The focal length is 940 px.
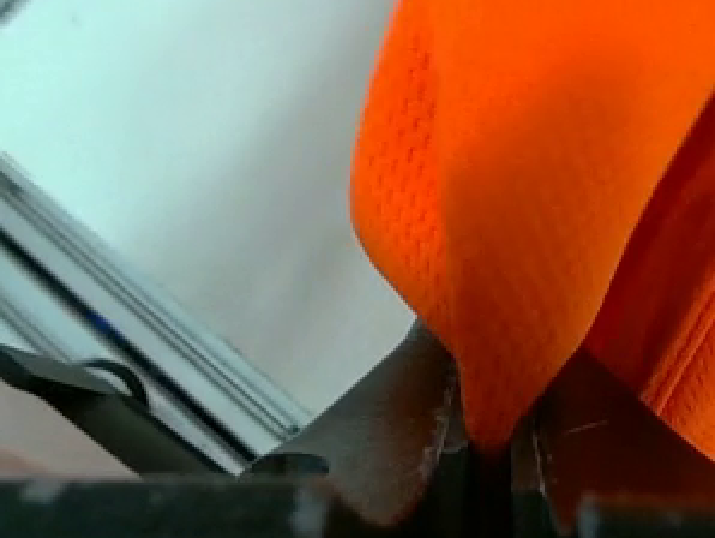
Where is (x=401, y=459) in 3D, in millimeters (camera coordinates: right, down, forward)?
(3, 15, 77)

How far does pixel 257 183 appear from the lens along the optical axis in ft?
1.29

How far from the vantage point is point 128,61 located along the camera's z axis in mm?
429

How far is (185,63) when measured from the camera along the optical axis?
42.2 centimetres

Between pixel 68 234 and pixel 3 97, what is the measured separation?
0.08m

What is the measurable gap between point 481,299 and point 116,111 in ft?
1.15

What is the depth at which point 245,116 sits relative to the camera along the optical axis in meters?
0.41

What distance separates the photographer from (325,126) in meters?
0.40

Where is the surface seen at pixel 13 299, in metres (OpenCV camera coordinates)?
(-0.138, 0.010, 0.392)

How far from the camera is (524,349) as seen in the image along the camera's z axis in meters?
0.10

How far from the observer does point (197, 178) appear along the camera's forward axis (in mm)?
399

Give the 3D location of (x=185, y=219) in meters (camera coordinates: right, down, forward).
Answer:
(-0.071, -0.023, 0.394)

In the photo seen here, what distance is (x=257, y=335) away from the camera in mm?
370

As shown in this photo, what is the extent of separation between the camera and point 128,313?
389 mm
